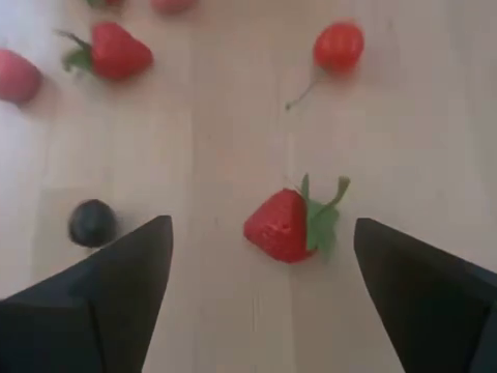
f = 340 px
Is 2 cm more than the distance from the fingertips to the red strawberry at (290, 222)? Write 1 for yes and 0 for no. 0
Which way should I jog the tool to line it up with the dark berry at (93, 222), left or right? Left
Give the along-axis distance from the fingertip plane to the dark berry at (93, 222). 0.052 m
